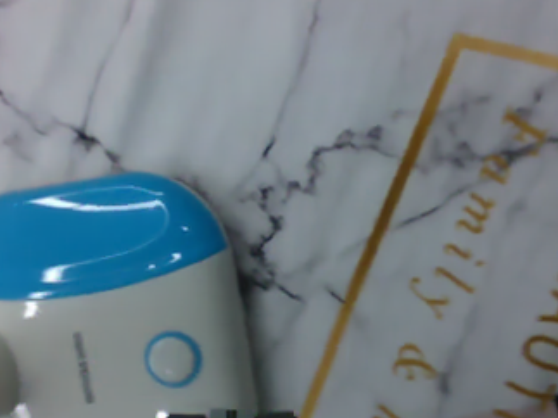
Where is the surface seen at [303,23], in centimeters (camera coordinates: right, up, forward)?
(1.0, 8.1, 33.9)

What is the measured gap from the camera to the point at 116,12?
365mm

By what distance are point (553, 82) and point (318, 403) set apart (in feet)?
0.576

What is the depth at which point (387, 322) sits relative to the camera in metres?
0.351

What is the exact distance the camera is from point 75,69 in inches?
14.84

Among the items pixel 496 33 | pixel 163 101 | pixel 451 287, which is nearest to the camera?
pixel 496 33

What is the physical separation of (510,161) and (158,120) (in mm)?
160

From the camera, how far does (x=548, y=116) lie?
1.037ft

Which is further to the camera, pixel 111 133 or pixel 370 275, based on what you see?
pixel 111 133

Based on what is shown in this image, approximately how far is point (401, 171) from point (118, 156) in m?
0.137

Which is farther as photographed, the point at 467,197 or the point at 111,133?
the point at 111,133

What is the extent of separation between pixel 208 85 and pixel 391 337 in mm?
141

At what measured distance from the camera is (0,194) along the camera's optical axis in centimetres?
40.2

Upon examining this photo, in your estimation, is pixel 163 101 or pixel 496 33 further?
pixel 163 101

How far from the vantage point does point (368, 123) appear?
33.8cm

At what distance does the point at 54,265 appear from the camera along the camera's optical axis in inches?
14.34

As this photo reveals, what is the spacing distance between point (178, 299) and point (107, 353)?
4.4 centimetres

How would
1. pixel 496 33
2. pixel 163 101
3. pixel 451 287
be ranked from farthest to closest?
pixel 163 101, pixel 451 287, pixel 496 33

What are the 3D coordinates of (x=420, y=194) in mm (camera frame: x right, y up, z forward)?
(60, 6, 337)

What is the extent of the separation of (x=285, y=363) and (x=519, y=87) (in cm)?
16.1

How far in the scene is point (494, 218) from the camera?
1.081ft

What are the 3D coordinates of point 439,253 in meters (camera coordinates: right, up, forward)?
(0.069, -0.019, 0.339)

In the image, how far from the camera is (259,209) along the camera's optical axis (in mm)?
360
